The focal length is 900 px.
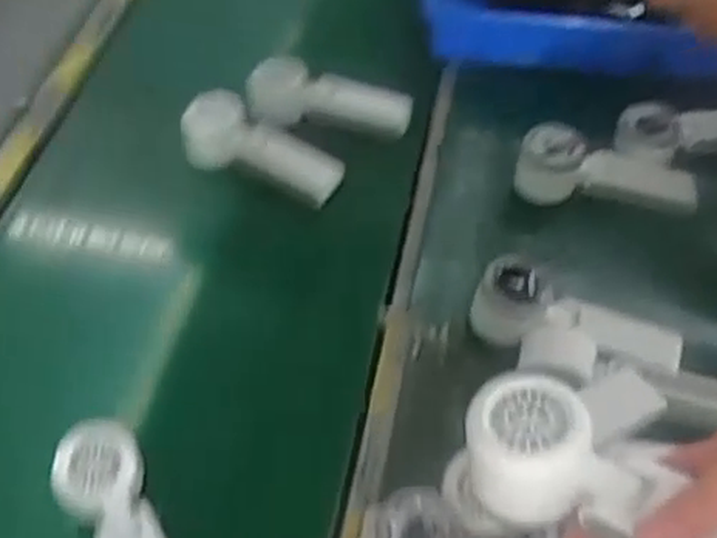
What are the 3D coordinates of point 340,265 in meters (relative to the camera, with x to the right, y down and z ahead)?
(-0.019, -0.004, 0.952)

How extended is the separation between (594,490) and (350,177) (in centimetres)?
55.7

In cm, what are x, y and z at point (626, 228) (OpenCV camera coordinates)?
(24.9, -3.8, 83.6)

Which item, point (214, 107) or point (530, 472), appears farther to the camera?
point (214, 107)

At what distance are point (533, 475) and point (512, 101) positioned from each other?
2.144ft

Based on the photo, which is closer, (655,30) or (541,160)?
(541,160)

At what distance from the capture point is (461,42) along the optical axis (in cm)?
94.0

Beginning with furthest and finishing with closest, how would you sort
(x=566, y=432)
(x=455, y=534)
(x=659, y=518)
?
(x=455, y=534) > (x=566, y=432) > (x=659, y=518)

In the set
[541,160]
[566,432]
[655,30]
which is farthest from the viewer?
[655,30]

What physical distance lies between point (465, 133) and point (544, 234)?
0.200m

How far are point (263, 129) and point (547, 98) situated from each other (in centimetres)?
31.8

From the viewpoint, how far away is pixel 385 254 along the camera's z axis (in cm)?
94.9

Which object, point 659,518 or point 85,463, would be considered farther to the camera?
point 85,463

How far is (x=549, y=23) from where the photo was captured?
3.084 ft

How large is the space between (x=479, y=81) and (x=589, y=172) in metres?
0.209

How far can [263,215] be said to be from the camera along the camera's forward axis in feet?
3.020

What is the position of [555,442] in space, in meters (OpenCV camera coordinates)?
(0.088, 0.077, 0.400)

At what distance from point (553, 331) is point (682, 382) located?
101 millimetres

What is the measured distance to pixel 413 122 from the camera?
0.931m

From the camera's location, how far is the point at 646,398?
62.7cm

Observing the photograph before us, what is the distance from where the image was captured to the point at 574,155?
0.820m

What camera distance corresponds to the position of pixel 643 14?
930 millimetres

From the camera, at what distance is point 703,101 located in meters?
0.915
